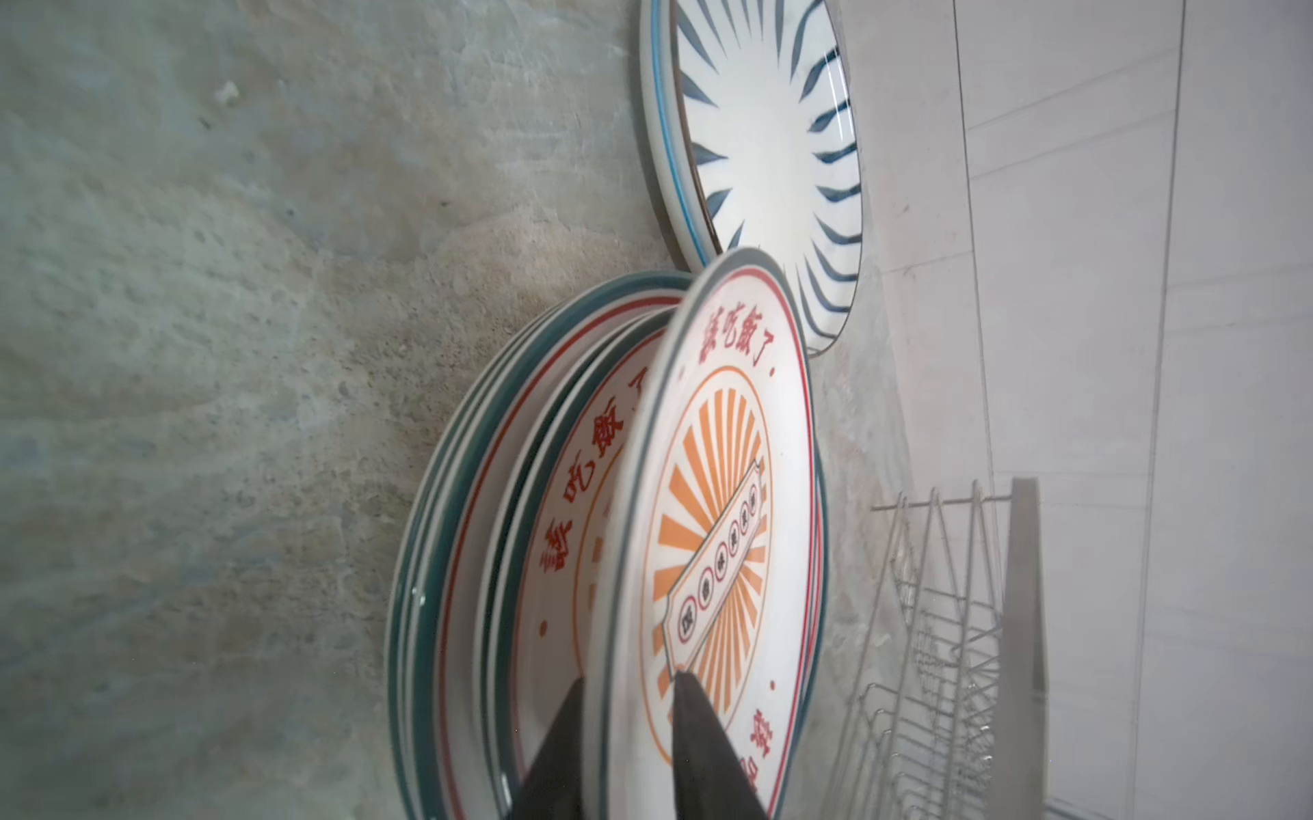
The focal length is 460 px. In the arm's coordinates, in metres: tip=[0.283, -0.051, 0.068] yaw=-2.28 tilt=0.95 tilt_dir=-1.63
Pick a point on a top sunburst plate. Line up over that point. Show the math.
Top sunburst plate: pixel (717, 498)
Spot straight below the gripper: (473, 630)
Gap right in the picture ≈ 0.052 m
Gap up in the picture ≈ 0.035 m
Picture right, in the arm's axes = (cos(yaw), sin(yaw)) = (cos(-2.28), sin(-2.28)) = (-0.651, -0.759)
Picture up, in the arm's axes = (-sin(yaw), cos(yaw)) = (0.759, -0.651)
Move = gap right × picture right + gap up × picture up = 0.052 × (-0.651, -0.759) + 0.035 × (0.759, -0.651) = (-0.007, -0.062) m
Goal = tip + move = (0.283, -0.051) + (-0.007, -0.062) = (0.276, -0.113) m
Length of the move = √((-0.007)² + (-0.062)²) = 0.062 m
Lined up to begin with (within 0.02 m)? 0.062 ≥ 0.02, so no
